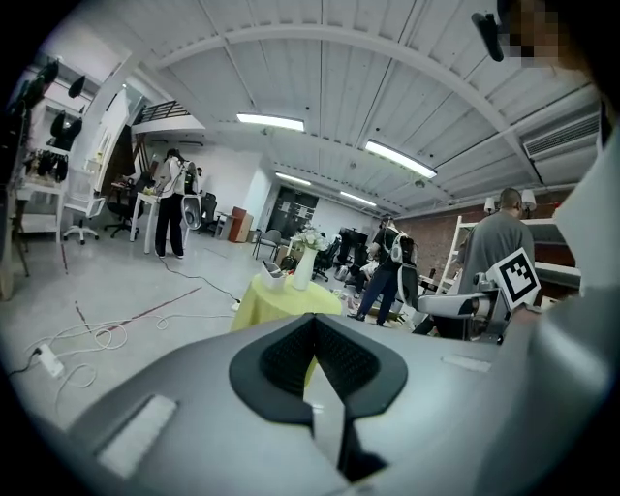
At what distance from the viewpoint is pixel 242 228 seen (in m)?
3.948

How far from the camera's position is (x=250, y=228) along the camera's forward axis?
4428 millimetres

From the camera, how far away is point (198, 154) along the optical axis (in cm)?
356.8

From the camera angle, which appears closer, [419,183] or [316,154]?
[419,183]

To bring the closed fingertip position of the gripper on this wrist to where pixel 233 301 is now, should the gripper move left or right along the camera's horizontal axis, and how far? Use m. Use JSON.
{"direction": "left", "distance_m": 0.848}

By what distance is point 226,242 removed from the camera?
352.8 centimetres

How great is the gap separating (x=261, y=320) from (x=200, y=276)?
1.585 m

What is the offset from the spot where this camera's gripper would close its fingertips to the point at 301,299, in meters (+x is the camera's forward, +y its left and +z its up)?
(0.556, 0.055, -0.198)

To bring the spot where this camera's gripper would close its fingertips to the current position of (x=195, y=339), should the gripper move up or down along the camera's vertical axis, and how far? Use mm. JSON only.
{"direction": "down", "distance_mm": 598}

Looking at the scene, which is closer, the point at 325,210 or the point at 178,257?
the point at 178,257

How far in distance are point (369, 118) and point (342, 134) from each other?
2.136ft

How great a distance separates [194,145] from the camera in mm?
3427

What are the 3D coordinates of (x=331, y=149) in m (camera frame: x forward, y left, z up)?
(2.630, -0.405, 1.963)

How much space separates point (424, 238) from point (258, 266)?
4000mm

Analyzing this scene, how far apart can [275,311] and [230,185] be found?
443.2cm

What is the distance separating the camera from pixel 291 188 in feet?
15.509

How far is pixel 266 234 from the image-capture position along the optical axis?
3135 mm

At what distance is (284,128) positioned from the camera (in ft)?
8.158

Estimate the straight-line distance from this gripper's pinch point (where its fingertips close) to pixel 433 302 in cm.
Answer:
16.6

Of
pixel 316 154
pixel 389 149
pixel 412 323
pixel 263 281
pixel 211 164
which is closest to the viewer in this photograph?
pixel 263 281

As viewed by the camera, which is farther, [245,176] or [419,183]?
[245,176]

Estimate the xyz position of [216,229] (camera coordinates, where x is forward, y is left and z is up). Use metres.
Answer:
(3.496, 2.537, 0.469)

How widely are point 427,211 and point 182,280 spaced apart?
16.225ft

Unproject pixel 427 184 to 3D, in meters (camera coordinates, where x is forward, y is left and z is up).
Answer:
(2.572, -2.535, 1.361)

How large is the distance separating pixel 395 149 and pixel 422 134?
19.79 inches

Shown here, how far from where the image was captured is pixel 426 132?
1415 mm

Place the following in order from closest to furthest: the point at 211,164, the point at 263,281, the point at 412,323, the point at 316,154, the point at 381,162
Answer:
1. the point at 263,281
2. the point at 412,323
3. the point at 381,162
4. the point at 316,154
5. the point at 211,164
